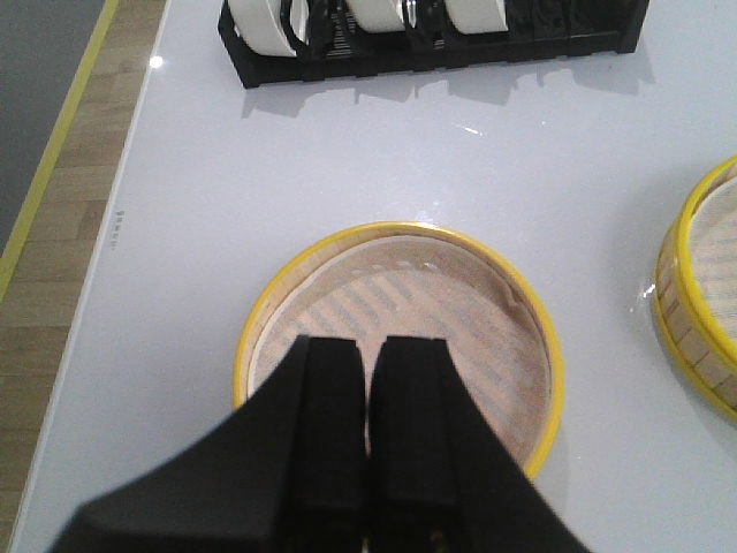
Input: Compute the depth of the spot at pixel [33, 528] in camera coordinates. A rough figure will do.
Output: ~42 cm
Input: Compute the depth of the spot at pixel [484, 167] in camera coordinates. A rough figure will do.
Output: ~52 cm
Input: Compute the depth of the spot at pixel [267, 310] in camera coordinates. A rough figure will do.
Output: ~43 cm
Input: Compute the depth of the spot at pixel [4, 342] in camera coordinates. A rough figure will do.
Output: ~148 cm
Input: Compute the depth of the spot at pixel [563, 249] in camera coordinates. A rough figure will do.
Output: ~47 cm
Input: Compute the depth of the spot at pixel [663, 148] in camera coordinates. A rough figure will do.
Output: ~50 cm
Input: Based on this photo, what's the distance between the spot at pixel [563, 249] and the spot at pixel [663, 148]? A rough figure will do.
Output: ~14 cm
Input: Estimate the camera's range to the spot at pixel [329, 228]. A rough figure will do.
Output: ~52 cm
